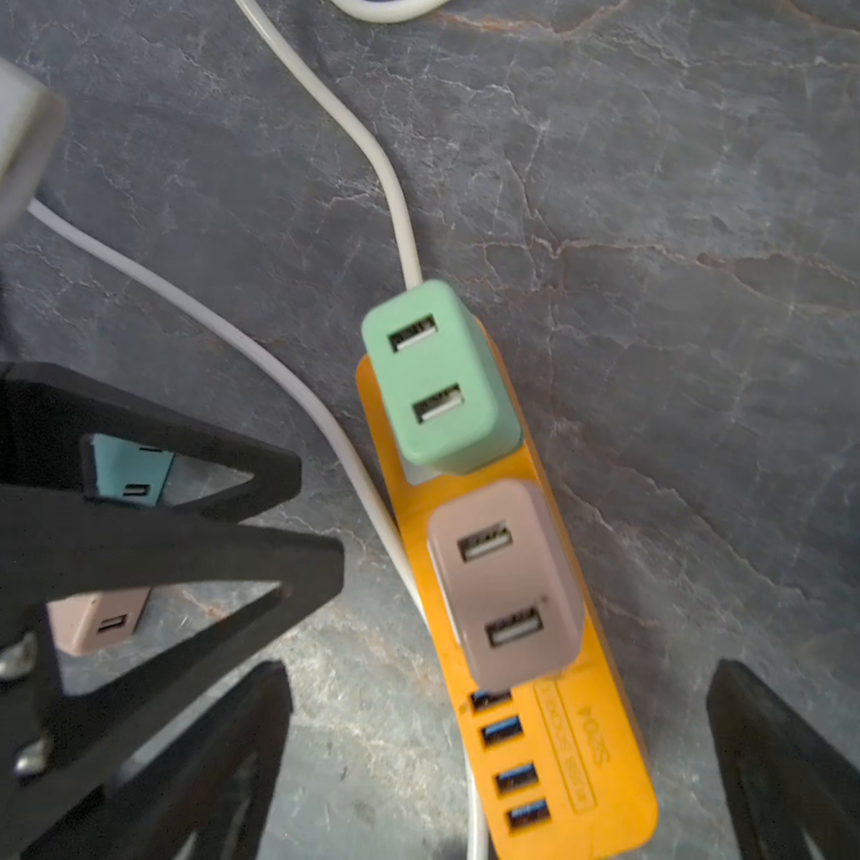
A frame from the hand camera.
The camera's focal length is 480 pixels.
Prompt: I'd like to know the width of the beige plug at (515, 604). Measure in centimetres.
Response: 2.8 cm

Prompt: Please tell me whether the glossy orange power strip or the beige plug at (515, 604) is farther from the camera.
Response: the glossy orange power strip

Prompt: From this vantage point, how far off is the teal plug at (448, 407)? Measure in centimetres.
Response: 11.6 cm

